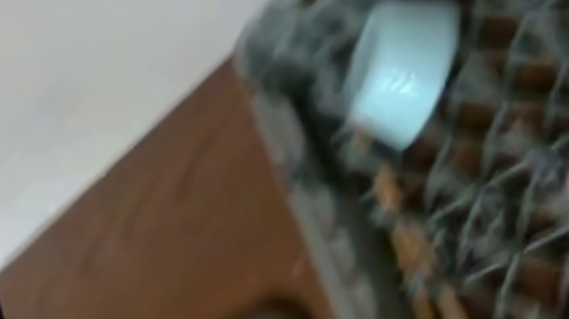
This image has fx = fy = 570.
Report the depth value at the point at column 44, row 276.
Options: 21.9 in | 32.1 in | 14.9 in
32.1 in
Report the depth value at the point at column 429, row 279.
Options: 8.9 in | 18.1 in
18.1 in
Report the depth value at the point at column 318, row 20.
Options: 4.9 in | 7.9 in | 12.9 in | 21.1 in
21.1 in
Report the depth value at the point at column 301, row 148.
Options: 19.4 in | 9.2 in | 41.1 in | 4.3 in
19.4 in
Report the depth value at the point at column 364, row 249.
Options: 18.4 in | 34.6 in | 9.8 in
18.4 in
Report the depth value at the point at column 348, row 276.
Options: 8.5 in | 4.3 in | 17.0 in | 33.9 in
17.0 in
